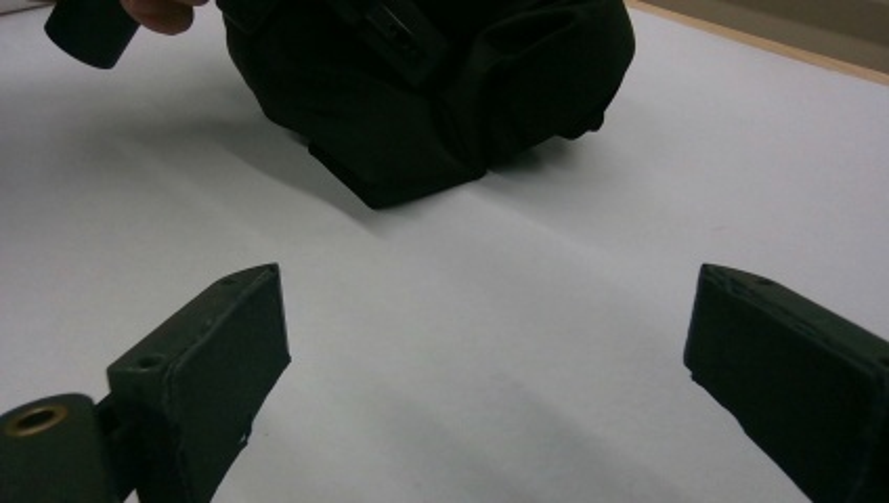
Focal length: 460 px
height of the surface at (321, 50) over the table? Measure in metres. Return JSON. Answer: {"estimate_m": 0.048}
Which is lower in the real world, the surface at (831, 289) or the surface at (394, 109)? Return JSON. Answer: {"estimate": "surface at (831, 289)"}
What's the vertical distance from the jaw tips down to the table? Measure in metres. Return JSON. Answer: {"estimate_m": 0.038}
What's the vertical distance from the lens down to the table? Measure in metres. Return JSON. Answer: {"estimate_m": 0.125}
